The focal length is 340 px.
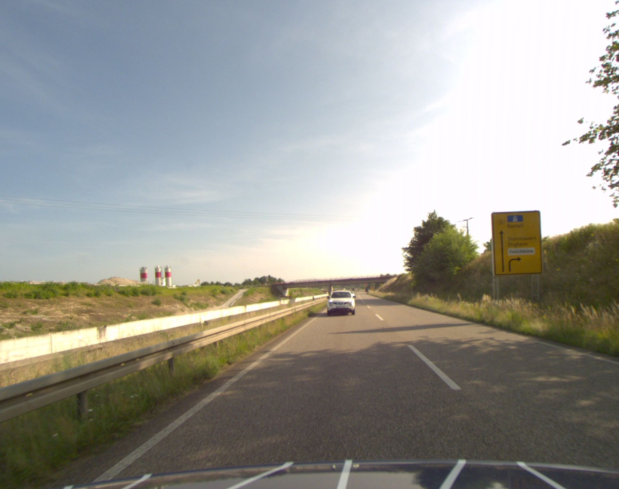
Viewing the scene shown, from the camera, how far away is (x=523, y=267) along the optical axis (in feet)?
49.2

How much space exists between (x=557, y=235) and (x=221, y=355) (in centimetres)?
2357

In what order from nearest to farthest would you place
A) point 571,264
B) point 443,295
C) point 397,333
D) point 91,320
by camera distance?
point 397,333 → point 571,264 → point 443,295 → point 91,320

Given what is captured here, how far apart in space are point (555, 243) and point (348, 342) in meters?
19.0

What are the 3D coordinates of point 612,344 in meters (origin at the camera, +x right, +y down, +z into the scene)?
(6.62, 2.14, 6.33)

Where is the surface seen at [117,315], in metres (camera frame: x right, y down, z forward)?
(-33.01, 12.70, 62.00)

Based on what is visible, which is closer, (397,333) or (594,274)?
(397,333)

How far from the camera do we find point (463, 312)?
16.1m

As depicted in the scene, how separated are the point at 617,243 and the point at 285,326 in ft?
55.5

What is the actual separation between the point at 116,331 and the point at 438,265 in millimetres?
42445

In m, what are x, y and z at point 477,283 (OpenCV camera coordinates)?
(13.52, 3.02, 25.19)

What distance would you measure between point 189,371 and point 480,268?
29320 millimetres

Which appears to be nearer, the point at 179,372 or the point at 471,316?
the point at 179,372

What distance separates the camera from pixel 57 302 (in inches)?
2276

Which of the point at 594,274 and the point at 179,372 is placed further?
the point at 594,274

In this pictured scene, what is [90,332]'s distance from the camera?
137 feet

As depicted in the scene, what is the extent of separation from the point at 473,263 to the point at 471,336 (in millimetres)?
28621

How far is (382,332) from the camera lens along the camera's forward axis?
12.3 meters

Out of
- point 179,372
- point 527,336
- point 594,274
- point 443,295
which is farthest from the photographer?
point 443,295

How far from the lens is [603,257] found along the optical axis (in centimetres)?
1430

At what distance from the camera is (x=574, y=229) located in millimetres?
19713

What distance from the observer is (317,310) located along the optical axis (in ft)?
83.5

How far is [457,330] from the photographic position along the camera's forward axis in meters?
11.9
